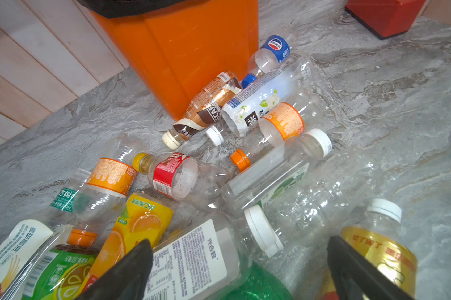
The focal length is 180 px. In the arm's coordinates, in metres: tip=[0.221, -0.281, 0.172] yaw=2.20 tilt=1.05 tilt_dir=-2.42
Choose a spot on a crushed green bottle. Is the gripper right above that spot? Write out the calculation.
Crushed green bottle: at (252, 289)
Where the gripper would land: (257, 260)
Error right in the picture ≈ -0.005 m
Error up in the picture ≈ -0.024 m
Picture right, in the arm's axes = (cos(yaw), sin(yaw)) = (cos(2.20), sin(2.20)) = (-0.589, 0.808)
Picture up, in the arm's axes = (-sin(yaw), cos(yaw)) = (-0.808, -0.589)
Move = error right · picture right + error up · picture up = -0.005 · (-0.589, 0.808) + (-0.024) · (-0.808, -0.589) = (0.022, 0.010) m
New position = tip + move = (0.221, -0.281) + (0.022, 0.010) = (0.243, -0.271) m
Distance to move = √(0.022² + 0.010²) = 0.024 m
Lined up (within 0.02 m)? 0.024 ≥ 0.02, so no
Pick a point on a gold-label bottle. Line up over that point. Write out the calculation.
Gold-label bottle: at (376, 254)
Where the gripper would land: (257, 260)
Error right in the picture ≈ 0.111 m
Error up in the picture ≈ 0.001 m
Picture right, in the arm's axes = (cos(yaw), sin(yaw)) = (cos(2.20), sin(2.20)) = (-0.589, 0.808)
Picture up, in the arm's axes = (-sin(yaw), cos(yaw)) = (-0.808, -0.589)
Move = error right · picture right + error up · picture up = 0.111 · (-0.589, 0.808) + 0.001 · (-0.808, -0.589) = (-0.066, 0.089) m
New position = tip + move = (0.221, -0.281) + (-0.066, 0.089) = (0.155, -0.192) m
Distance to move = √((-0.066)² + 0.089²) = 0.111 m
Already lined up (within 0.02 m)? 0.111 ≥ 0.02, so no
